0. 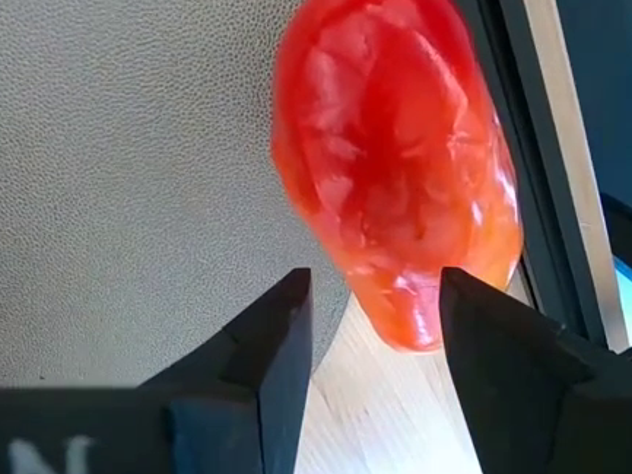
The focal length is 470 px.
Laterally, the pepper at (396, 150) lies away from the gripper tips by 0.8 cm right.
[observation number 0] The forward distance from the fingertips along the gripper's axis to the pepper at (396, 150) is 1.8 cm.
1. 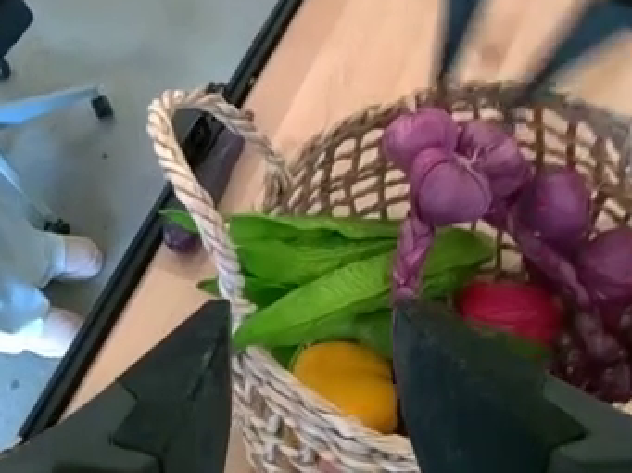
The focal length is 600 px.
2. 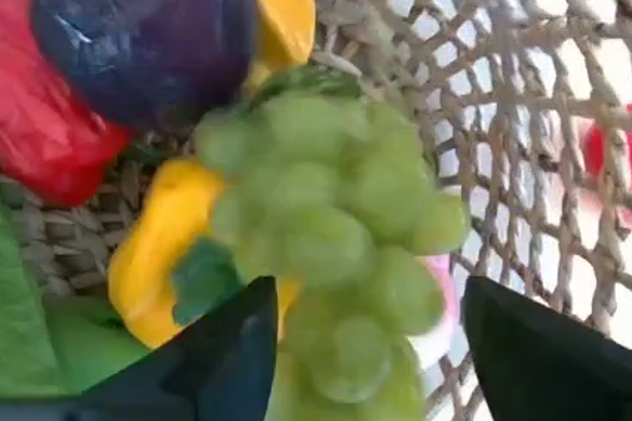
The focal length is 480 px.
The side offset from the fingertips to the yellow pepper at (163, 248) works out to 5.3 cm left.
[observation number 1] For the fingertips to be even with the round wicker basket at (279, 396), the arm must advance 16.2 cm.
